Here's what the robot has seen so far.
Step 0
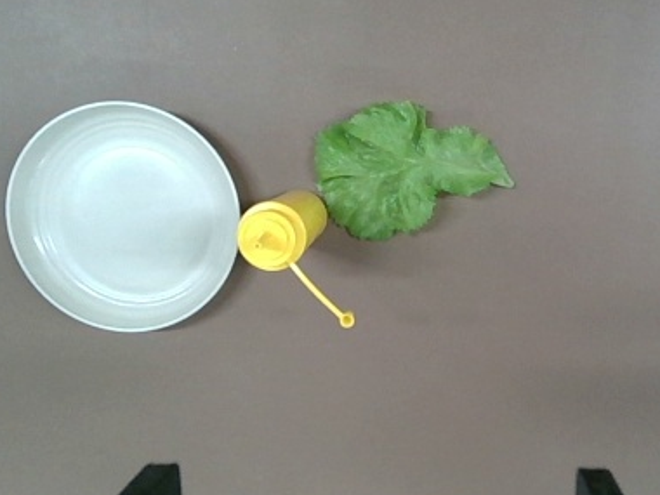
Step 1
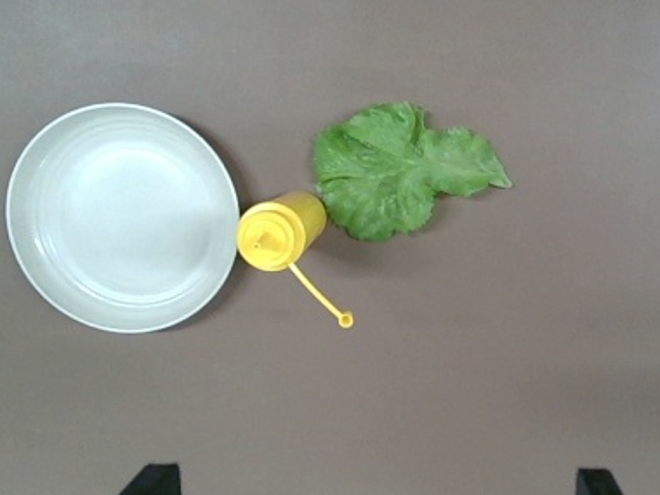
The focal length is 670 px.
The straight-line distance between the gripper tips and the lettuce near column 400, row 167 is 17.3 inches.
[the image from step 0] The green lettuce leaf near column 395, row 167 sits 17.2 inches from the gripper's fingertips.
